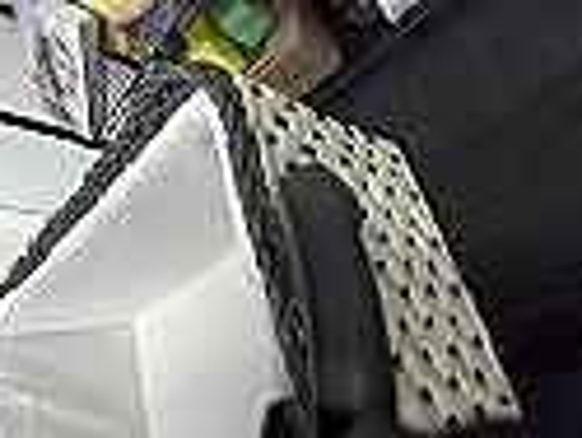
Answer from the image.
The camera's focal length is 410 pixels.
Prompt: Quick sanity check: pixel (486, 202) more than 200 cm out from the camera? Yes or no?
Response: No

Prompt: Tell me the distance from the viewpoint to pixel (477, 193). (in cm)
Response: It's 90.1 cm away.

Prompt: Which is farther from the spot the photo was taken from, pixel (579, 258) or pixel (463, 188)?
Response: Pixel (463, 188), by depth.

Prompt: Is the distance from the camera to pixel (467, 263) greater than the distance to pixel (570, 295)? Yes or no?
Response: Yes

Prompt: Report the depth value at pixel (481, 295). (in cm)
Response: 84.9 cm from the camera.

